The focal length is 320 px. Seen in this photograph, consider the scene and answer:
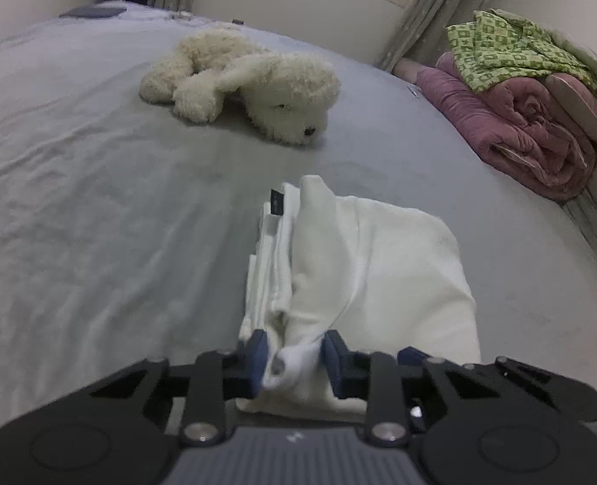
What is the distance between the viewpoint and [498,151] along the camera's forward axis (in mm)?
742

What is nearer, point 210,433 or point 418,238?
point 210,433

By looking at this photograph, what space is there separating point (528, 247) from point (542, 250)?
0.188 feet

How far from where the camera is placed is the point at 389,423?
0.060m

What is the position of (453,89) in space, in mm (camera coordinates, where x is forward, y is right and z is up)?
(888, 505, 509)

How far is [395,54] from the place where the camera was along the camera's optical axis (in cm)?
177.0

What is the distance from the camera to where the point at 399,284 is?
0.693 ft

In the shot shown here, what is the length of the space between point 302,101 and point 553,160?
87.1 cm

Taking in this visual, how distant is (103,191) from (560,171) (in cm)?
114.6

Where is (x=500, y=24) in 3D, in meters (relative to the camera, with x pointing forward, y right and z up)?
(0.744, 0.678, 0.751)

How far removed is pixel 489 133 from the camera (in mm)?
717

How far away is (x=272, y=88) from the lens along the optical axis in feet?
1.141

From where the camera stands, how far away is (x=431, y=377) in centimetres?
8.1

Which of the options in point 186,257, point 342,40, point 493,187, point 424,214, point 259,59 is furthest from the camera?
point 342,40

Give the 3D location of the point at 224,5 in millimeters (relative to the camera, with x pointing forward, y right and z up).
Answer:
(1700, -482, 1600)

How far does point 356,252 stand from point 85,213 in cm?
20.7

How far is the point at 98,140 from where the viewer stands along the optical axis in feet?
0.918

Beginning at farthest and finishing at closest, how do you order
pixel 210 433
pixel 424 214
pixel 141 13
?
1. pixel 141 13
2. pixel 424 214
3. pixel 210 433

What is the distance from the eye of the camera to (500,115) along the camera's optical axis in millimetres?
724

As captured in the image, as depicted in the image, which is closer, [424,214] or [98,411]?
[98,411]

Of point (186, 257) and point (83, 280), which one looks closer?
point (83, 280)

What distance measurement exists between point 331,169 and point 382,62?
6.185 ft

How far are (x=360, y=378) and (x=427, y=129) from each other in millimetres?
748
